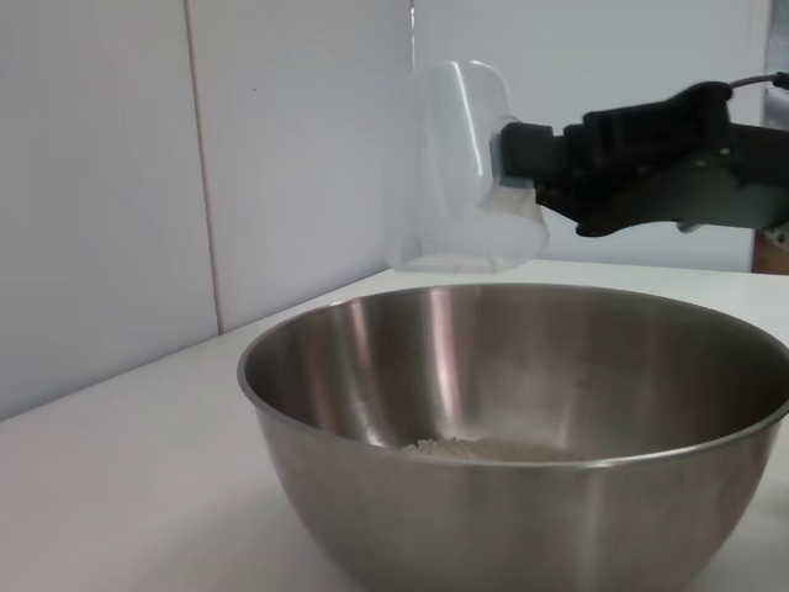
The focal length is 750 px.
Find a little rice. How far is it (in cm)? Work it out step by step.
Location: (492, 449)
Endpoints: (411, 445), (571, 454)
Size in pixels = √((571 − 411)² + (454 − 445)²) = 160 px
Physical size ≈ 8.5 cm
Distance = focal length × physical size / size in pixels = 750 × 8.5 / 160 = 39.8 cm
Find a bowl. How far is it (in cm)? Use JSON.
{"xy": [492, 495], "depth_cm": 22.1}
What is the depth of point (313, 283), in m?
0.794
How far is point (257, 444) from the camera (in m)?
0.443
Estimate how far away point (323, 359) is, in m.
0.381
